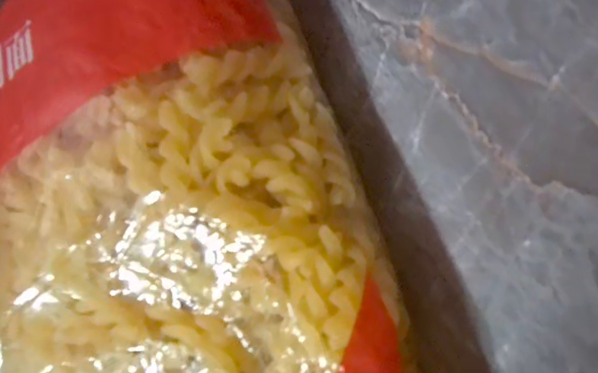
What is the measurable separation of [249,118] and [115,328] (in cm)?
5.1

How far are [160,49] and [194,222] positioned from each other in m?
0.039

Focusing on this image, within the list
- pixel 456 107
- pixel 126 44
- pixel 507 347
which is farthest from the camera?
pixel 126 44

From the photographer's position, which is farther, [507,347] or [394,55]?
[394,55]

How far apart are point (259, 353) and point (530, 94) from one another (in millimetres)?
75

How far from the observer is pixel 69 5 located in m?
0.151

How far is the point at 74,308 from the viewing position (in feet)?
0.422

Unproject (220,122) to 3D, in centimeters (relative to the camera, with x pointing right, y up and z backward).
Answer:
(-1.5, 1.2, -12.0)

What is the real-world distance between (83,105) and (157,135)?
0.073 feet

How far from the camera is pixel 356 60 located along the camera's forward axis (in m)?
0.139

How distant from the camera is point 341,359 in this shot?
0.094 m

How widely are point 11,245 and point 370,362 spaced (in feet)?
0.315

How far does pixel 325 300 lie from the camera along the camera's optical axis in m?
0.100

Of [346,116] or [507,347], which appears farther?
[346,116]

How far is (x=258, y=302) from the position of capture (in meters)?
0.105

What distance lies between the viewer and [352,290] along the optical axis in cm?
10.0

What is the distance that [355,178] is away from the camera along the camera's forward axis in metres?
0.118

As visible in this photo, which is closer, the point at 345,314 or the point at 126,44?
the point at 345,314

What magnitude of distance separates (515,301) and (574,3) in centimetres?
5.8

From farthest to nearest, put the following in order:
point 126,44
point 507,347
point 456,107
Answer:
point 126,44 → point 456,107 → point 507,347

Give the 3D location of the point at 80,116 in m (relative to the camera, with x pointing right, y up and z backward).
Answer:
(-0.047, 0.013, -0.136)

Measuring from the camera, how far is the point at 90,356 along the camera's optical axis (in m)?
0.123

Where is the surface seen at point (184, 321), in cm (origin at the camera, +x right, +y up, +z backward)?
(-2.2, -2.7, -11.3)
